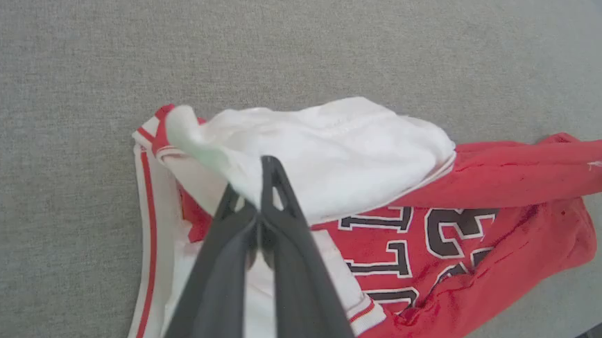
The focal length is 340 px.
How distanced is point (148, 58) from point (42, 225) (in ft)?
0.396

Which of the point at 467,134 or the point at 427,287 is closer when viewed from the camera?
the point at 427,287

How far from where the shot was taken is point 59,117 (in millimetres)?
178

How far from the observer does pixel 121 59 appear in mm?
200

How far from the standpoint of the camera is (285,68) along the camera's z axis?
254 millimetres

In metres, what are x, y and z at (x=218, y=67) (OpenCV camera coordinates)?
(-0.058, -0.072, 0.229)

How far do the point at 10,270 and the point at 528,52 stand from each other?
518 millimetres

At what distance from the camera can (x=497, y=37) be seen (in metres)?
0.392

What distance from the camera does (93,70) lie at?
191 mm

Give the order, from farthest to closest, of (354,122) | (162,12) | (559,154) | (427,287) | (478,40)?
(478,40) > (559,154) > (427,287) > (162,12) > (354,122)

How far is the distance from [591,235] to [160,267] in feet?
1.355

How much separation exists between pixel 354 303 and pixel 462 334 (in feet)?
0.360

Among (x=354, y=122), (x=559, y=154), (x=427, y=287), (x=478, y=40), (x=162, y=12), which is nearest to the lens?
(x=354, y=122)

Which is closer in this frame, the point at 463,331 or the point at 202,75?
the point at 202,75

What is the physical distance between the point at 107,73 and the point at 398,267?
24.6cm

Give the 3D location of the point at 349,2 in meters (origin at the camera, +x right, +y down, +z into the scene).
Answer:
(0.043, -0.149, 0.301)

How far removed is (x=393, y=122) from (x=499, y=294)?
0.216m

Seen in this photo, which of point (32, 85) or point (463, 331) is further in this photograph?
point (463, 331)

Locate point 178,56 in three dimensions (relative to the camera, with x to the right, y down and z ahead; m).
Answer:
(-0.083, -0.078, 0.217)

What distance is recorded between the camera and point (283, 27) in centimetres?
26.2

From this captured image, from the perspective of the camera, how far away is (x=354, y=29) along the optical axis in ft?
0.966

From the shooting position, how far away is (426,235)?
287mm

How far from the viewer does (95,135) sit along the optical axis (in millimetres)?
186
